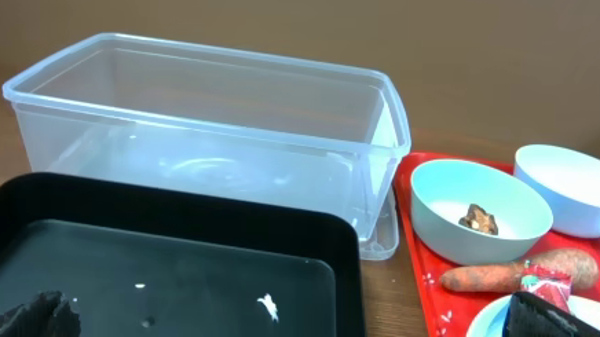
With the carrot at pixel column 511, row 275 held fixed, is a leftward move what the gripper needs to line up with it?
nope
Which horizontal direction does the black tray at pixel column 125, row 279 take toward the carrot at pixel column 511, row 275 in this image, right or left?
right
